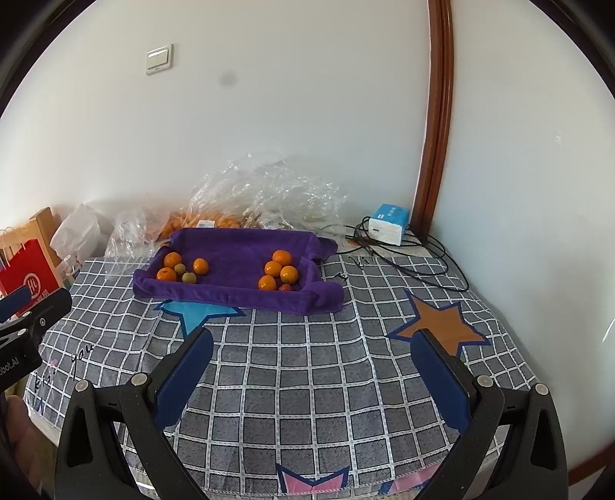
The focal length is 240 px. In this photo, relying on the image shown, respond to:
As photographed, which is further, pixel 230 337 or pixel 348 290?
pixel 348 290

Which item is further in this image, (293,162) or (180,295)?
(293,162)

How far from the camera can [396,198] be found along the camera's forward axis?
694 mm

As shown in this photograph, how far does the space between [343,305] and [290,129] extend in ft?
1.532

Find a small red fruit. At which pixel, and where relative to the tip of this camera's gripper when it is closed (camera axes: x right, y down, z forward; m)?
[285,287], offset (-0.046, 0.007, 0.268)

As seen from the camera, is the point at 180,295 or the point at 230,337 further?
the point at 180,295

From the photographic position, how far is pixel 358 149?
0.604 meters

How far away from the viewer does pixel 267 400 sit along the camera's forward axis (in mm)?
249

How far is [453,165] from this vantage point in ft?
1.767

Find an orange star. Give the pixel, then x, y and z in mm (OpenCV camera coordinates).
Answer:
(438, 319), at (222, 102, 367)

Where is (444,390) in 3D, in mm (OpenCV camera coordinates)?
(50, 49, 70)

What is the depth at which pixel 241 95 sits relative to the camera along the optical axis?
485 millimetres

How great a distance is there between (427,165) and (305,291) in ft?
1.775

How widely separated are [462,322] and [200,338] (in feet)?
1.393

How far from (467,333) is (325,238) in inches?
14.12

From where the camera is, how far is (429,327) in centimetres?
35.3

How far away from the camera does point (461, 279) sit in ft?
1.709

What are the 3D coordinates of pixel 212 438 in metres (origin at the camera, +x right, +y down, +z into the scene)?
(-0.116, 0.205, 0.199)

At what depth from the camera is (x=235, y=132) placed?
1.770ft

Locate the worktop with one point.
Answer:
[215, 490]
